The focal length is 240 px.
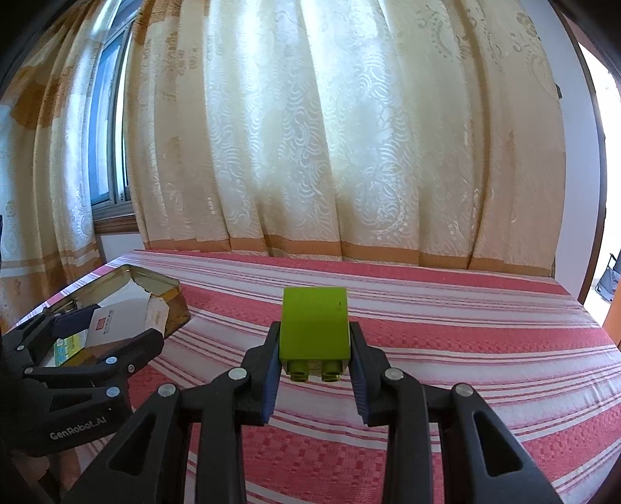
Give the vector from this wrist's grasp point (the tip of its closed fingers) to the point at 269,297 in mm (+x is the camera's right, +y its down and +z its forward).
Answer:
(-65, 8, 213)

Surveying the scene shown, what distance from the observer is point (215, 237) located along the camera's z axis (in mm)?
510

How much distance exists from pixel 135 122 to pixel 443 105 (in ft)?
2.358

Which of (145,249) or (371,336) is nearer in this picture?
(371,336)

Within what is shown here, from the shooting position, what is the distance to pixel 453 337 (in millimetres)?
239

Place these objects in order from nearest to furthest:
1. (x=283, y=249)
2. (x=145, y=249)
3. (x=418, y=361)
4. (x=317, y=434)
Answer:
(x=317, y=434), (x=418, y=361), (x=283, y=249), (x=145, y=249)

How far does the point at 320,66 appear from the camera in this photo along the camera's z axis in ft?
1.046

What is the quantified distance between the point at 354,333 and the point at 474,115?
16.80 inches

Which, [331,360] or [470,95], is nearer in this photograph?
[331,360]

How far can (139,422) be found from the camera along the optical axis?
0.045 metres

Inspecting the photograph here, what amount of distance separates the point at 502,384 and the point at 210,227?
1.900 feet

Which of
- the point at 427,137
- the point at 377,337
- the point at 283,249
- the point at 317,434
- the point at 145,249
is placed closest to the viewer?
the point at 317,434

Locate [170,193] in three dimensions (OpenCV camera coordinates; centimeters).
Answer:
(-34.3, -17.7, 48.1)

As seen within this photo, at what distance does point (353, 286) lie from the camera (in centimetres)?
36.6

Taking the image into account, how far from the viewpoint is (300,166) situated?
392 mm

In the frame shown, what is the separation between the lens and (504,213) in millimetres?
330

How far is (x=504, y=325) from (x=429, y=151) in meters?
0.304

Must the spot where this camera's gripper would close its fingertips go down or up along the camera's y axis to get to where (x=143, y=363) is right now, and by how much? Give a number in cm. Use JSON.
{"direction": "down", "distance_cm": 1.9}

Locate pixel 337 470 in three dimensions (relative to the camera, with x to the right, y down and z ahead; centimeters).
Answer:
(1.6, 13.9, 11.8)

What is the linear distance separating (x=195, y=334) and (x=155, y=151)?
46.9cm

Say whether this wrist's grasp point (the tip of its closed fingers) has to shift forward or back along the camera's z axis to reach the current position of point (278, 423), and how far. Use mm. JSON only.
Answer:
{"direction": "forward", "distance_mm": 28}

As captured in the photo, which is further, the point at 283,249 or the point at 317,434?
the point at 283,249

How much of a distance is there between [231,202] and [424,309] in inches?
15.90

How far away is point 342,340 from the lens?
101 mm

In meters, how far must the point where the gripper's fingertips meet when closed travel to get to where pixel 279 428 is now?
0.096

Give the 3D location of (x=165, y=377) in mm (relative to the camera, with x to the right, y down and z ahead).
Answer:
(-151, 113, 191)

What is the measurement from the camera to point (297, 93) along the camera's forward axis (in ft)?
1.072
